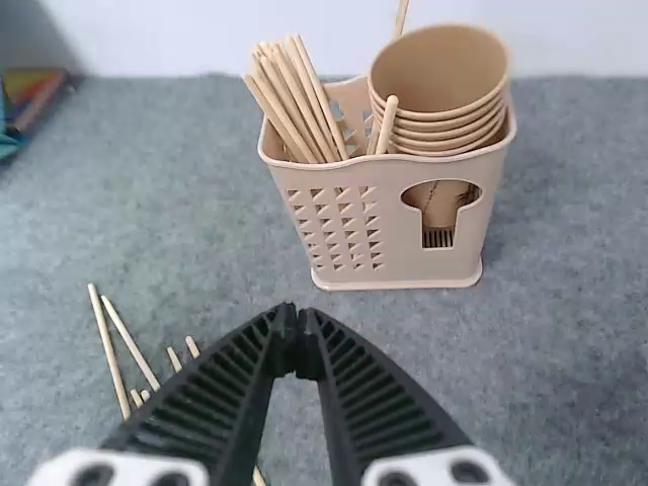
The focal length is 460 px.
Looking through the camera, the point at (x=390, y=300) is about 38 centimeters away.
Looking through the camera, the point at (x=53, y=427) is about 37 centimeters away.
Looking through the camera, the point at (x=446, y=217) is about 31 centimeters away.
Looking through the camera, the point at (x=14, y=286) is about 46 centimeters away.
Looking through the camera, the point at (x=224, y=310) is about 40 centimeters away.
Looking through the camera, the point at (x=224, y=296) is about 41 centimeters away.
